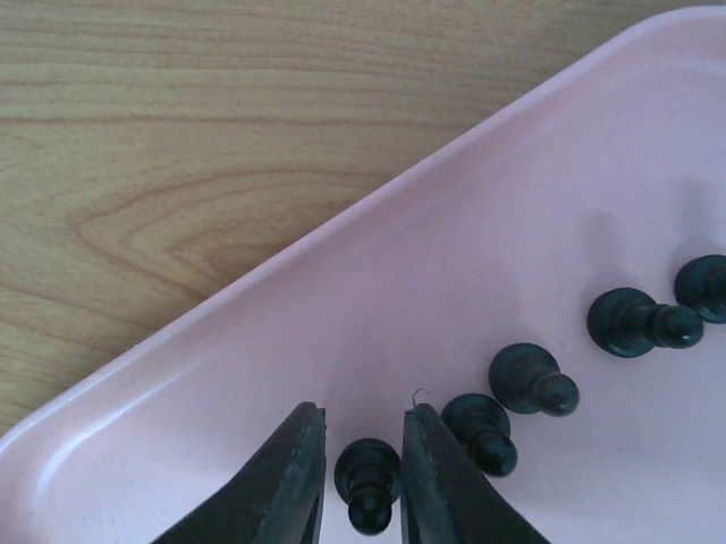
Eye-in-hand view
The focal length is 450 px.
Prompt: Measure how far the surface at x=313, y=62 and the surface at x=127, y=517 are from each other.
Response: Approximately 117 mm.

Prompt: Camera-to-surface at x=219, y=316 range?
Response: Approximately 97 mm.

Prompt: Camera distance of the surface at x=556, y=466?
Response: Approximately 101 mm.

